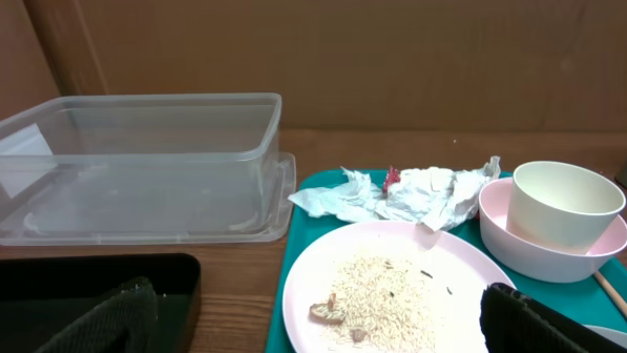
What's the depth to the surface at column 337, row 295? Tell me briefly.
The camera sees the surface at column 337, row 295 at a depth of 28.9 cm.
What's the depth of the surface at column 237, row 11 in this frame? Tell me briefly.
The surface at column 237, row 11 lies at roughly 52.4 cm from the camera.
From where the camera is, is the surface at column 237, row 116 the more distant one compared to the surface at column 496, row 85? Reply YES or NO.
NO
